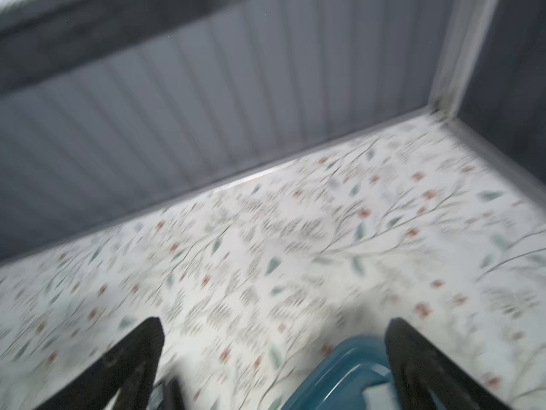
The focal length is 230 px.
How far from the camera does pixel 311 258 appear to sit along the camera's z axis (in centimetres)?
36.7

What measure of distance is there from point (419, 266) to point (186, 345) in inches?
13.68

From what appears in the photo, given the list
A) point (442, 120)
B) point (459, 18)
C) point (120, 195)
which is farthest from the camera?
point (120, 195)

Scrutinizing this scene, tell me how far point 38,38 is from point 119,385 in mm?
459

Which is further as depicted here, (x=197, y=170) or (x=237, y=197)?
(x=197, y=170)

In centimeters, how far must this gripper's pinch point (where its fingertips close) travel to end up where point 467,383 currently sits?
6.2

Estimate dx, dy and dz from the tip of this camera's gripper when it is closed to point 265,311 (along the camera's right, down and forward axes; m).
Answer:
(-0.011, 0.096, 0.243)

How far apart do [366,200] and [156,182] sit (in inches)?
17.70

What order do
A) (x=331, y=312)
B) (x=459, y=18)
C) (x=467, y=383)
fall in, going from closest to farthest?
1. (x=467, y=383)
2. (x=331, y=312)
3. (x=459, y=18)

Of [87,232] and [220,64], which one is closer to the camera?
[220,64]

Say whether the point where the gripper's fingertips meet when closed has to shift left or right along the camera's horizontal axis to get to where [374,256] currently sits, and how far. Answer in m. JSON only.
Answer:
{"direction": "right", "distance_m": 0.151}

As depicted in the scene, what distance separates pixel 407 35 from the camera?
0.404 meters

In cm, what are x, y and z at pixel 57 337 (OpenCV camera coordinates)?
(-37.0, 21.4, 40.2)

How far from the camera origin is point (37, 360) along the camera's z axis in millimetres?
387

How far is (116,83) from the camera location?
0.373 m

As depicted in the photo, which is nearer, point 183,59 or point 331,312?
point 331,312

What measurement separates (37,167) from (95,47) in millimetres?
271

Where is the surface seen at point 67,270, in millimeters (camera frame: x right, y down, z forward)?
(-434, 128, 490)

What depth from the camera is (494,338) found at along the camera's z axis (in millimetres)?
257

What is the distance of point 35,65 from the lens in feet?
1.106

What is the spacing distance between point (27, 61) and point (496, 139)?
788 millimetres

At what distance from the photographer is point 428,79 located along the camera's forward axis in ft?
1.553

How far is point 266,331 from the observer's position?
0.323 metres

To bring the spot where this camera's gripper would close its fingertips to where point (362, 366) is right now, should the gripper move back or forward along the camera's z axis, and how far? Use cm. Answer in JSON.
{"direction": "forward", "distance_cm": 14.8}

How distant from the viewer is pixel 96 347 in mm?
375

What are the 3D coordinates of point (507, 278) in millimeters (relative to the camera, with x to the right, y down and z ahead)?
(292, 85, 285)

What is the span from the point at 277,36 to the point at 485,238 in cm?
41.9
